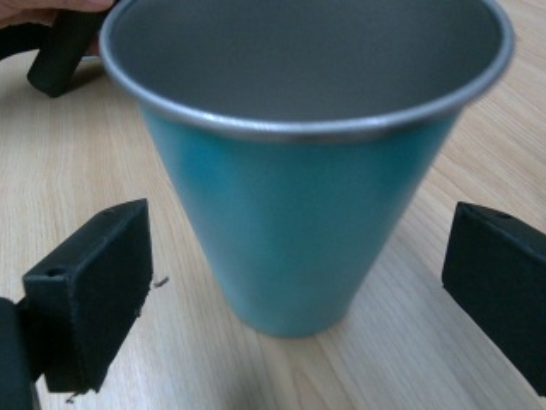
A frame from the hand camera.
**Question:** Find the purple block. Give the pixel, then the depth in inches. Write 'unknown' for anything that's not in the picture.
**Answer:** unknown

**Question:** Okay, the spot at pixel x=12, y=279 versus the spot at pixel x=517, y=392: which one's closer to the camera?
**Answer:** I'd say the spot at pixel x=517, y=392.

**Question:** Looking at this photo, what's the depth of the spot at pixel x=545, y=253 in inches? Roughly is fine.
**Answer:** I'd say 3 inches.

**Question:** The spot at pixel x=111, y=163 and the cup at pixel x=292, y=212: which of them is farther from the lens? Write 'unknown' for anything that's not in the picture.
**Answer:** The farther one is the spot at pixel x=111, y=163.

